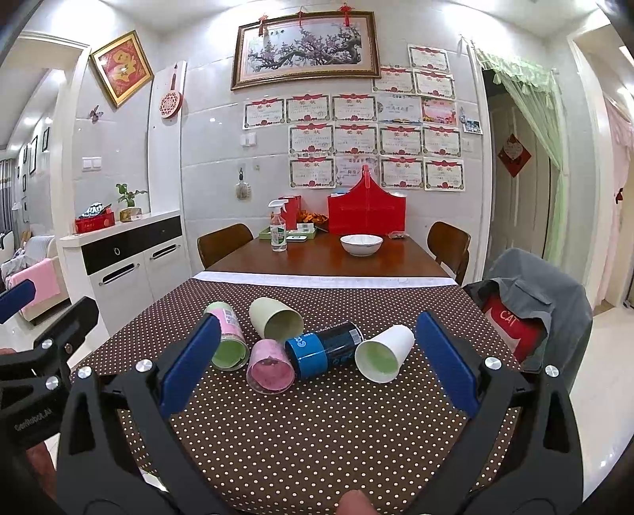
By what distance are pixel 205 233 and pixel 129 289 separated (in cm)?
71.0

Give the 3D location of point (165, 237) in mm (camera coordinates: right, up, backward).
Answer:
(-1045, 55, -1433)

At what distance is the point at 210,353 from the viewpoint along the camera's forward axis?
96 mm

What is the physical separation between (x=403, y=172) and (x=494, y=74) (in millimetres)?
1084

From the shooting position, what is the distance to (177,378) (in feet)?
0.223

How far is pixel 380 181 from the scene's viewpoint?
4.600ft

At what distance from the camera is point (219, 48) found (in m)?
1.264

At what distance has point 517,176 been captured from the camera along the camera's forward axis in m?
1.651

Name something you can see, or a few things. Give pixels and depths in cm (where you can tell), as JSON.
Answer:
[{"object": "dotted tablecloth", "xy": [317, 428], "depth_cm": 24.5}, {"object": "pink cup", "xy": [270, 372], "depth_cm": 30.6}, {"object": "white cup", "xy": [383, 353]}, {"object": "blue cup", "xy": [323, 351], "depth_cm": 33.1}, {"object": "pale green cup", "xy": [276, 324]}, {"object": "pink-and-green cup", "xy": [229, 341], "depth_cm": 34.6}]

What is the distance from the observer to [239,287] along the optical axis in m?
0.678

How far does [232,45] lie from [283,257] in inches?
63.64

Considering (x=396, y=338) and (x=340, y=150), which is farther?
(x=340, y=150)

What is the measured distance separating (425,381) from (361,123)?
4.561 feet

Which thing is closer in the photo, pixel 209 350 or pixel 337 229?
pixel 209 350

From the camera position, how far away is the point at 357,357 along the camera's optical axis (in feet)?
1.129

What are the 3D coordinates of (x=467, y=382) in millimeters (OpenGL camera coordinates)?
(52, -48, -63)

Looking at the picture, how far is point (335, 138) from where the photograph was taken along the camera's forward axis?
1.373 metres

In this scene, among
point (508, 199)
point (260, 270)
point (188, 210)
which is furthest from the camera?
point (508, 199)
